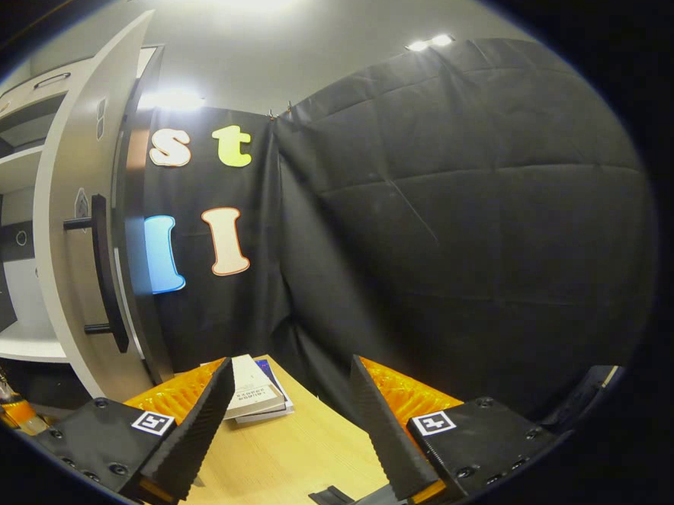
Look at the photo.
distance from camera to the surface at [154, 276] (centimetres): 62.2
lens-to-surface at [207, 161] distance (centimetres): 86.8
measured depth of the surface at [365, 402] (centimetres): 10.4
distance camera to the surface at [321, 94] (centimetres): 85.0
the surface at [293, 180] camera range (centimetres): 102.0
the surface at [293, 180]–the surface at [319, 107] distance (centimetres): 40.4
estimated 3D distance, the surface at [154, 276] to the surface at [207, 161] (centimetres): 60.0
